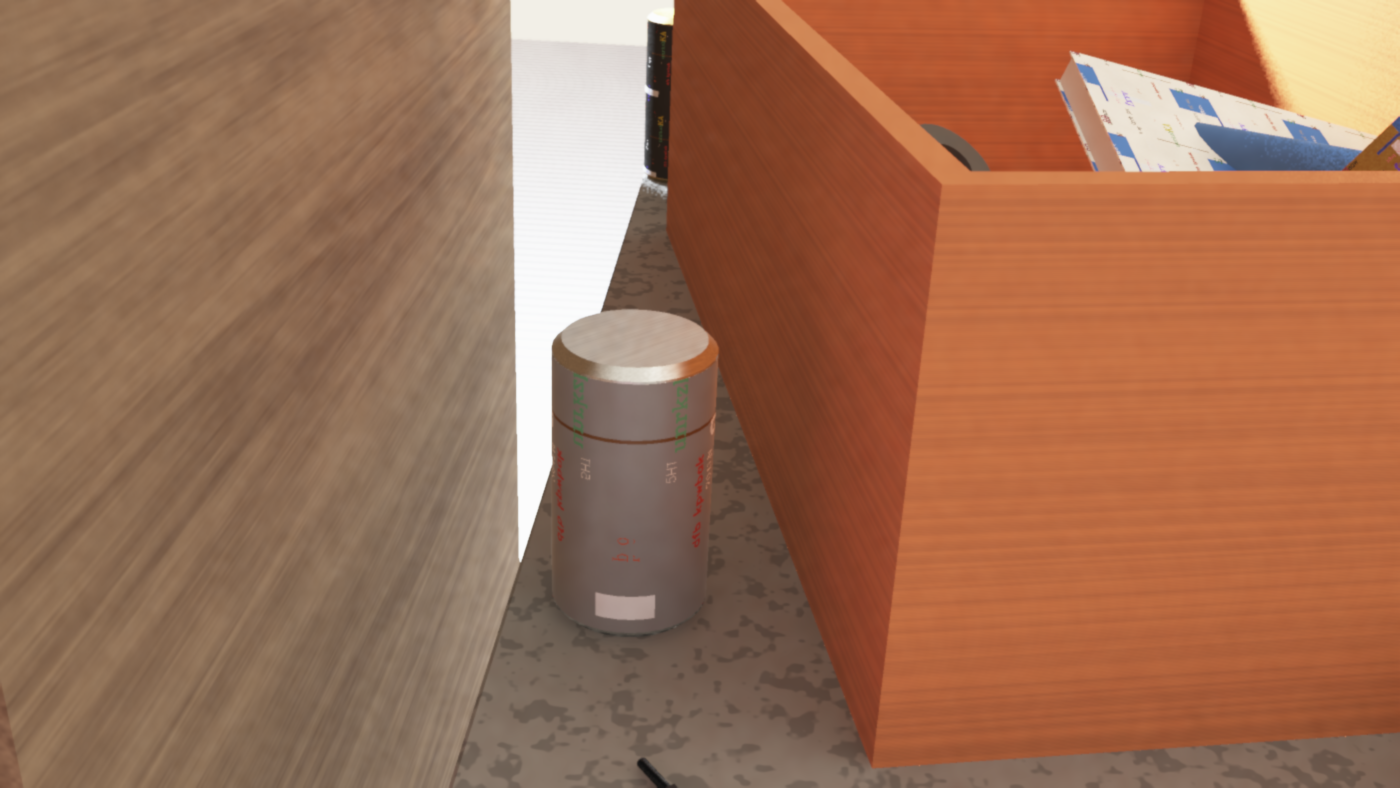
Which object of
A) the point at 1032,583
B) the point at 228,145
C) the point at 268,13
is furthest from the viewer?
the point at 268,13

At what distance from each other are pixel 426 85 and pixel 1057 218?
1.995 ft

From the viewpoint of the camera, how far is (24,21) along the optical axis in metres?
0.423

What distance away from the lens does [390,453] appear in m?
0.898

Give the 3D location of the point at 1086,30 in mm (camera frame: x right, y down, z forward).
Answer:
(280, -263, 1009)

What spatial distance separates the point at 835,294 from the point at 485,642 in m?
0.835

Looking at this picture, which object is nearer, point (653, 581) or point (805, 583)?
point (653, 581)

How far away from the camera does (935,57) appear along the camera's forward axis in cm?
100.2

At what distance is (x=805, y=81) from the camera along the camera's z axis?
58.4cm

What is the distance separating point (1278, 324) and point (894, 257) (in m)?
0.125

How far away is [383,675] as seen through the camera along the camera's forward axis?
3.004 ft

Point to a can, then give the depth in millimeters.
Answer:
(631,469), 536 millimeters

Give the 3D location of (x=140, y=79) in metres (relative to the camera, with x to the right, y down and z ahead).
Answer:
(-0.202, -0.114, 0.505)

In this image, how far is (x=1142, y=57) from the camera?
102.4 cm

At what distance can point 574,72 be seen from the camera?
484.1cm

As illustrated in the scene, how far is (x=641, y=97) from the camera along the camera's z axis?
14.941 ft

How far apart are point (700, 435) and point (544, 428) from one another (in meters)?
1.863

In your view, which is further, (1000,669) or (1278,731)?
(1278,731)
